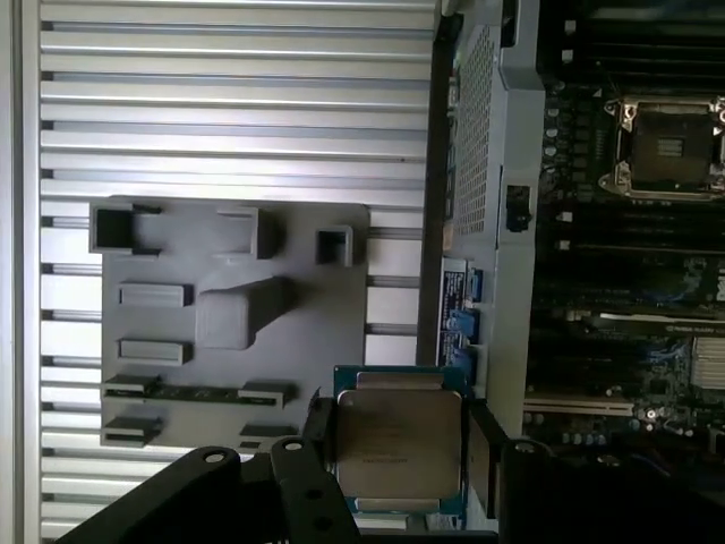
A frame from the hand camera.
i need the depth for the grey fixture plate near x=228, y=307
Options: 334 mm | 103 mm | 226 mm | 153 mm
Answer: 226 mm
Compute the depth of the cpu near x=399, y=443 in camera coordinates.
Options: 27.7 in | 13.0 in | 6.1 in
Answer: 6.1 in
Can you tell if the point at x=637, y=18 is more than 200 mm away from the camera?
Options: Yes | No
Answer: Yes
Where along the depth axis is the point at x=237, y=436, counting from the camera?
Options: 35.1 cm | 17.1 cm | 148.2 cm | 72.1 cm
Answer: 35.1 cm
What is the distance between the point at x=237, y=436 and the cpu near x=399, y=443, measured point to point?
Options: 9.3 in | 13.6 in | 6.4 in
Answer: 9.3 in
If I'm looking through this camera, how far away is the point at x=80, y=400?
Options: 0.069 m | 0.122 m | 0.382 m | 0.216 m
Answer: 0.382 m
